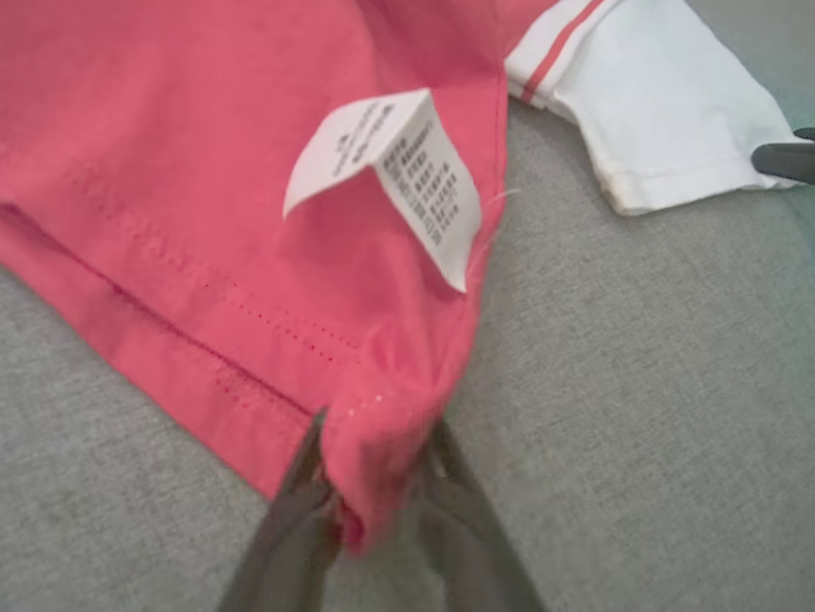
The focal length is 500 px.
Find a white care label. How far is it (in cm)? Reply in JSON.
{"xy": [382, 133], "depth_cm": 9.2}
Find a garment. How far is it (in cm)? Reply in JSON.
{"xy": [85, 120], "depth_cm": 11.7}
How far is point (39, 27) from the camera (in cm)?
11.7
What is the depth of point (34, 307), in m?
0.103
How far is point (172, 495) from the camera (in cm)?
9.6
